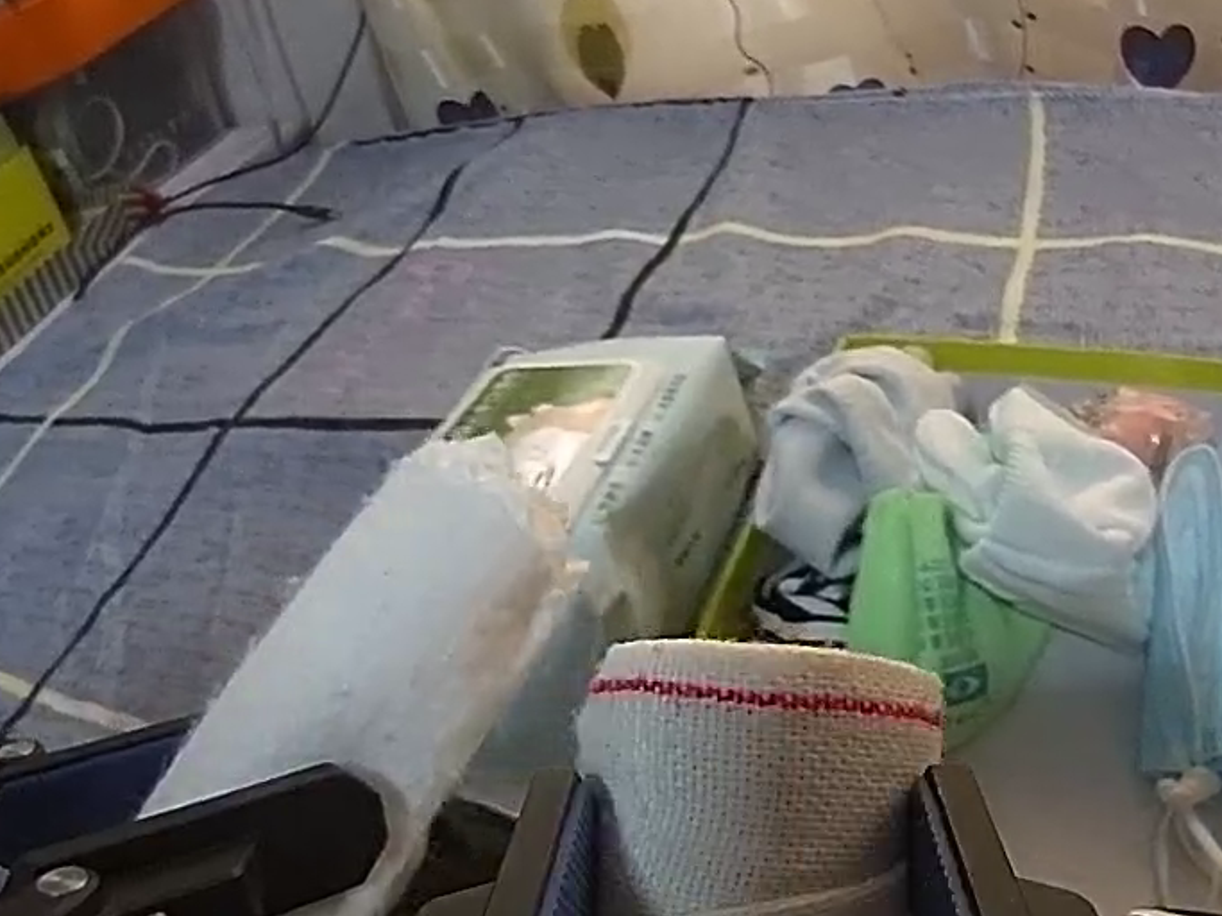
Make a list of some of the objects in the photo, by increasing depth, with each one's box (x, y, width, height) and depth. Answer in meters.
1. white sock: [916, 388, 243, 261]; 0.251 m
2. green packet: [848, 490, 202, 260]; 0.269 m
3. black white striped cloth: [751, 562, 102, 86]; 0.289 m
4. white sock: [751, 347, 206, 225]; 0.291 m
5. tissue box: [438, 336, 319, 473]; 0.297 m

